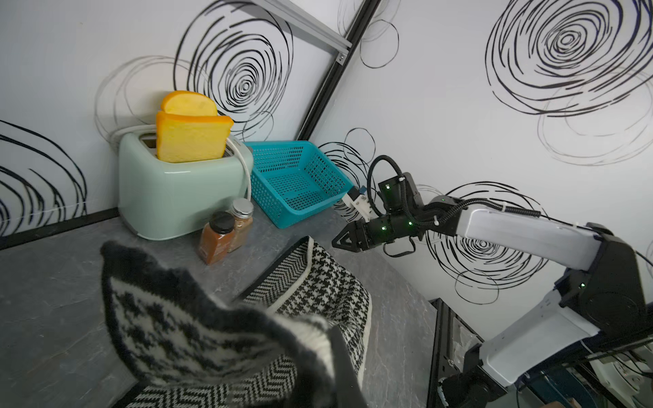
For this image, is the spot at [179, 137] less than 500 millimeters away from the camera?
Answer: Yes
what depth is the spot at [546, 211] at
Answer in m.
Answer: 0.59 meters
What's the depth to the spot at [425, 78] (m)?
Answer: 0.64 meters
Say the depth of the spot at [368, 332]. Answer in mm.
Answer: 536 millimeters
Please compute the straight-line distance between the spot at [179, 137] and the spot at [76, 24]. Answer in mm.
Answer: 151 millimeters
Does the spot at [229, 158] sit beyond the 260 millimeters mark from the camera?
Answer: Yes
